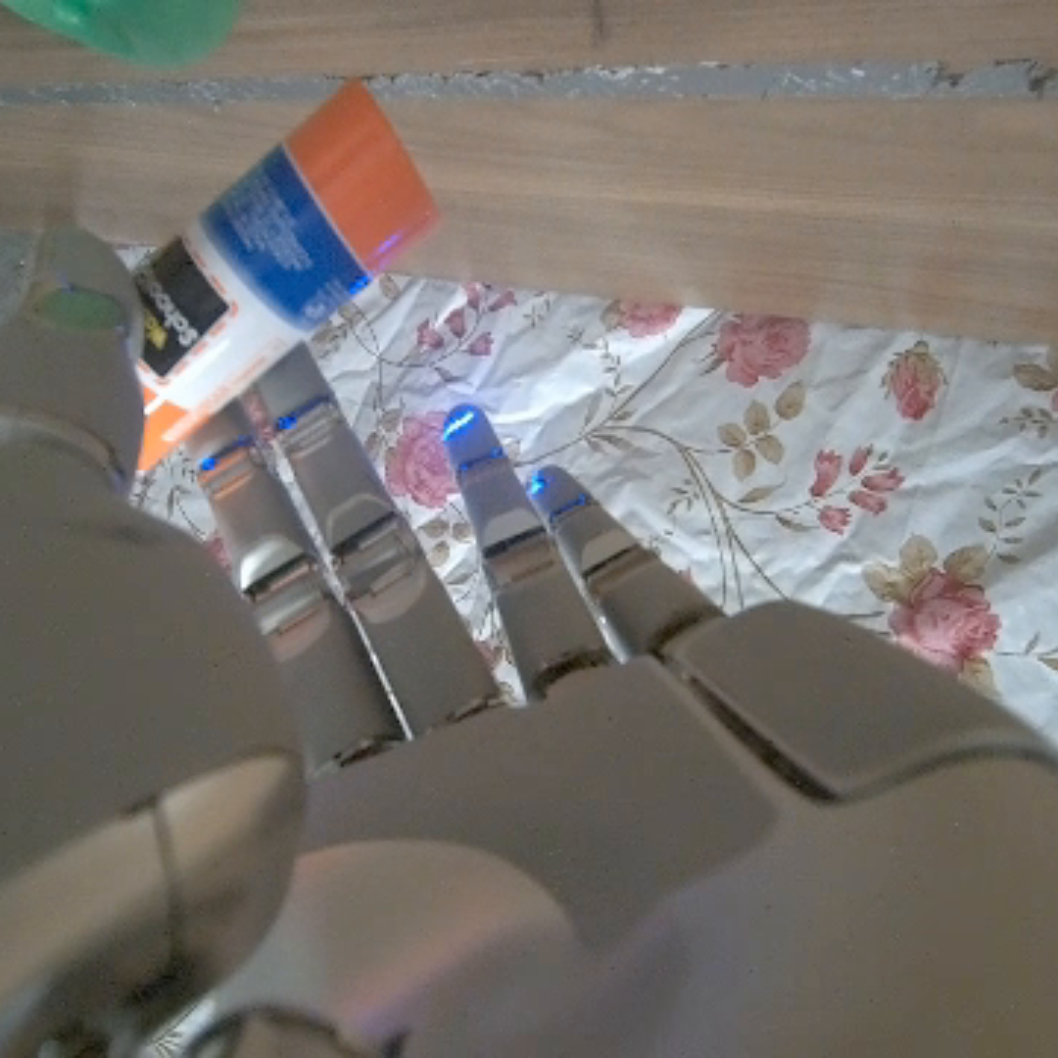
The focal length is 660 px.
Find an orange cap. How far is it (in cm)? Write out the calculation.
Pixel: (354, 160)
Opposite edges: (323, 204), (404, 150)
Size in the image = √((404 - 323)² + (204 - 150)²) = 97 px
True size ≈ 1.6 cm
Distance from the camera = focal length · true size / size in the image = 660 · 1.6 / 97 = 10.9 cm
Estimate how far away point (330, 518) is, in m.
0.128
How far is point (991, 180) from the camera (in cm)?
26.2
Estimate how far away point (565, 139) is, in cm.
30.3
